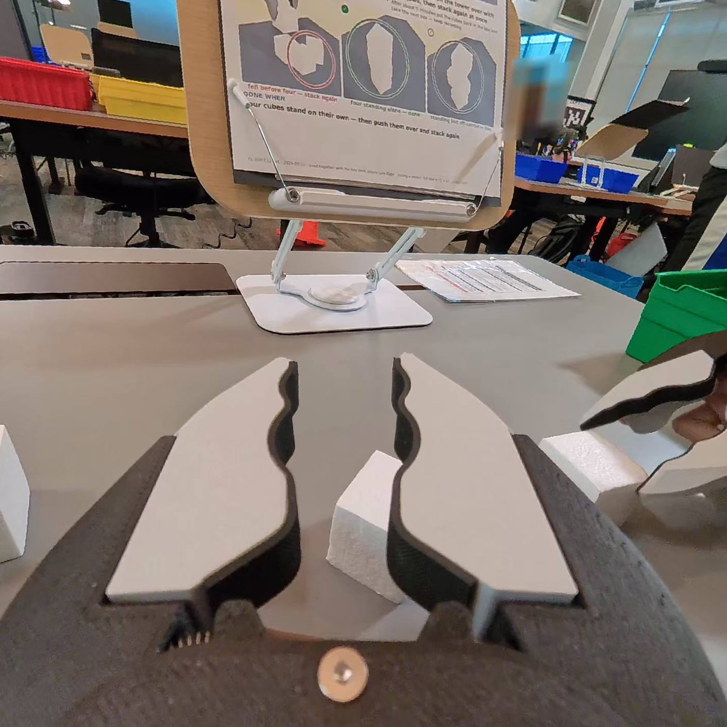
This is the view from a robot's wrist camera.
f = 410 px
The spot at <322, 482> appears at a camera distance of 273 millimetres.
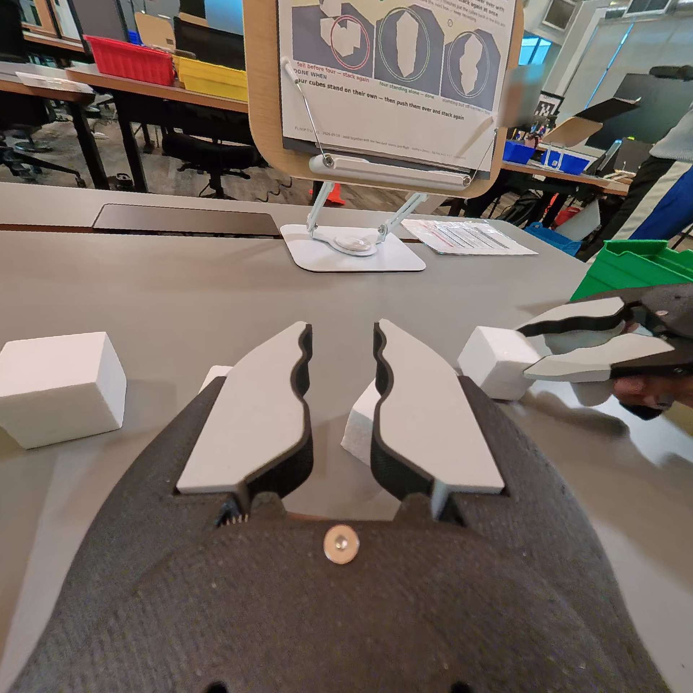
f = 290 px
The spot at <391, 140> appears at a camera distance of 338 millimetres.
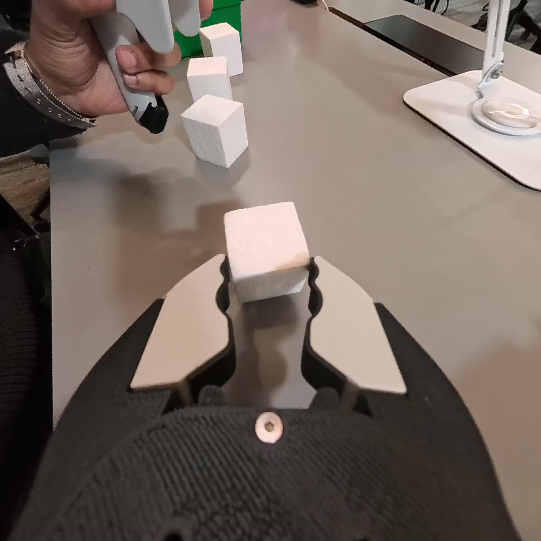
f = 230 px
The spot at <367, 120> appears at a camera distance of 308 millimetres.
